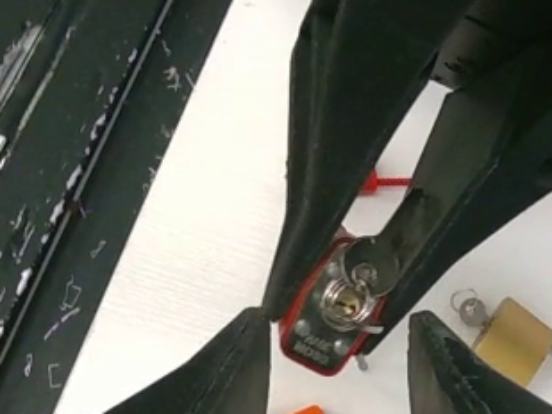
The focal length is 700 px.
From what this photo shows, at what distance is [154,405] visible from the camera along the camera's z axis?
0.094 metres

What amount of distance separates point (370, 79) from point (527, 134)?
0.107ft

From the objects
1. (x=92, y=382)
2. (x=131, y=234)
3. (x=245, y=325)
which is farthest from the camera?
(x=131, y=234)

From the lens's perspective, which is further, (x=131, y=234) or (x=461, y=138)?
(x=131, y=234)

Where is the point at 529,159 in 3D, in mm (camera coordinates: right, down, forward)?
(51, -10, 138)

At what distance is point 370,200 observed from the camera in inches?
17.95

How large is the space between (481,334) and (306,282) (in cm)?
28.9

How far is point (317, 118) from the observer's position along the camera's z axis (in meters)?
0.145

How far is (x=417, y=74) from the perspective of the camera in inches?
5.10

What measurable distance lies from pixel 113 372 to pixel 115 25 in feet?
0.752

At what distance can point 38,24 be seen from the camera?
18.67 inches

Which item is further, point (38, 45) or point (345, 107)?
point (38, 45)

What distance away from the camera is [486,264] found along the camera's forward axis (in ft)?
1.473

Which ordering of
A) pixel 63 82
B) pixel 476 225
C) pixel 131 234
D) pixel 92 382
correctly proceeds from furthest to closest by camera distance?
pixel 63 82
pixel 131 234
pixel 92 382
pixel 476 225

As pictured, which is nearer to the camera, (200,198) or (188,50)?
(200,198)

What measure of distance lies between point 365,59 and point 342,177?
3.0 cm

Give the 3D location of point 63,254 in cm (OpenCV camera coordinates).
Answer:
(-12.9, 2.9, 43.9)

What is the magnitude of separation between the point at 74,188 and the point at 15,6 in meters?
0.131

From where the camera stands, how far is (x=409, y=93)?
0.440ft

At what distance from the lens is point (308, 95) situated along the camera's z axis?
0.186 meters

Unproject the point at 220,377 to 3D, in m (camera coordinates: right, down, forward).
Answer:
(-0.008, 0.025, 0.104)

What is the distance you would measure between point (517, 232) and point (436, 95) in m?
0.111

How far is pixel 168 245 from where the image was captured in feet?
1.433
